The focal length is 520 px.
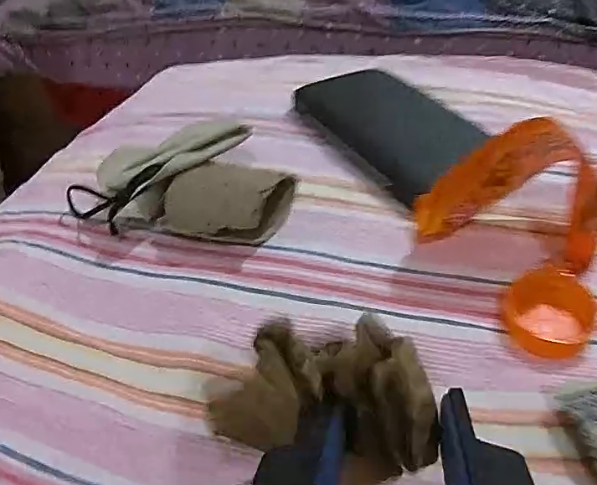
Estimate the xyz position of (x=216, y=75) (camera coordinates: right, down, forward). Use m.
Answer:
(-0.073, -0.142, 0.426)

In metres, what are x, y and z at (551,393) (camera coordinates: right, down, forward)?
(0.090, 0.054, 0.165)

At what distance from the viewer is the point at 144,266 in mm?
237

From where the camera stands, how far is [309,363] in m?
0.126

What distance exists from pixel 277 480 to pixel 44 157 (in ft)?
4.497

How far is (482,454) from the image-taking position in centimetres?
8.6

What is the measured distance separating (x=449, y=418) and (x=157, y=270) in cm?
16.6

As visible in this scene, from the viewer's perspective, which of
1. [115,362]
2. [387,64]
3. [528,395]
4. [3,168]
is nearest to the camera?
[528,395]

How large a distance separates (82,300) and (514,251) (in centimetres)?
20.2

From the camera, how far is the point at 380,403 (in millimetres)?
108

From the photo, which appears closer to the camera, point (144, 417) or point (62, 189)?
point (144, 417)

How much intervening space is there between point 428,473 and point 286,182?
0.151 meters

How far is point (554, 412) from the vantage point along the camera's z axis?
0.159 meters

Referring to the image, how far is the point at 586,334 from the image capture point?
0.589 feet

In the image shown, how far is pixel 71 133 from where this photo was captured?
115.8 centimetres

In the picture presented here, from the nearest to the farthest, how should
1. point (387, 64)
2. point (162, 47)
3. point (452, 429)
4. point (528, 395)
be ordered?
point (452, 429) → point (528, 395) → point (387, 64) → point (162, 47)

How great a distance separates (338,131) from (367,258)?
108 mm

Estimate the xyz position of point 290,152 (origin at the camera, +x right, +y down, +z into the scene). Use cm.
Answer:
(-0.5, -5.4, 31.2)

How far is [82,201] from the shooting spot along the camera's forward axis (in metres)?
0.276

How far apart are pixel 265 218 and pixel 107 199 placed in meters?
0.081

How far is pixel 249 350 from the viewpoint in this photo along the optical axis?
7.65 inches

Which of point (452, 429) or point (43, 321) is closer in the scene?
point (452, 429)
